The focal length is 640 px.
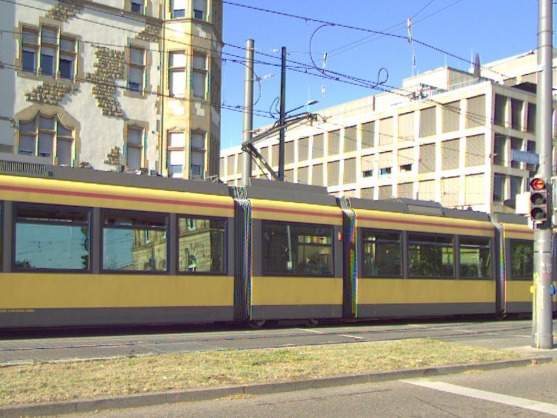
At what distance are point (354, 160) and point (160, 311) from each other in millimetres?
66998

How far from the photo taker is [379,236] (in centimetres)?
1777

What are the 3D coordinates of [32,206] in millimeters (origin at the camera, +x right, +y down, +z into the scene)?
(-4679, -63, 11616)

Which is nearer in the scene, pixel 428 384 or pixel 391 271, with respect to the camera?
pixel 428 384

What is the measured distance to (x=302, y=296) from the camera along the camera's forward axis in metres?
15.8

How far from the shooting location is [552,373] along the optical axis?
950 centimetres

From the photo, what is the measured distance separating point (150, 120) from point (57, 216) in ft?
60.2

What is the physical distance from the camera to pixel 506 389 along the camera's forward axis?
25.7 ft

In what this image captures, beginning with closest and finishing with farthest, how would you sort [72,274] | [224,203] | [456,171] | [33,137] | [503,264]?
1. [72,274]
2. [224,203]
3. [503,264]
4. [33,137]
5. [456,171]

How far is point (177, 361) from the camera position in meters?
7.70

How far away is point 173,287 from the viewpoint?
13.4 m

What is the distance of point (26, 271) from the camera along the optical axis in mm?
11338

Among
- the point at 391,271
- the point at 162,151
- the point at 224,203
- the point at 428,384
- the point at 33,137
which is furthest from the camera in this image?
the point at 162,151

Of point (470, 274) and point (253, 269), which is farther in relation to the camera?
point (470, 274)

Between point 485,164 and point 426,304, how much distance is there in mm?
50069

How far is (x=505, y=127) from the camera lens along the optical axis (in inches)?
2697

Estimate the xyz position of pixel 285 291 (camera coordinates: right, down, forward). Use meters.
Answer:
(0.14, 1.91, 15.45)

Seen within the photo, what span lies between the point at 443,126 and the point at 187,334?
6175cm

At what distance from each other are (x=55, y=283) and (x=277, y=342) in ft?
14.7

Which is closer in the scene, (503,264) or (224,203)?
(224,203)

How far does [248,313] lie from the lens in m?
14.9

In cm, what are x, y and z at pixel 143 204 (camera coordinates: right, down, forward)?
(-283, -11, 1310)

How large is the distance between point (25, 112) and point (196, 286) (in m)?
15.8
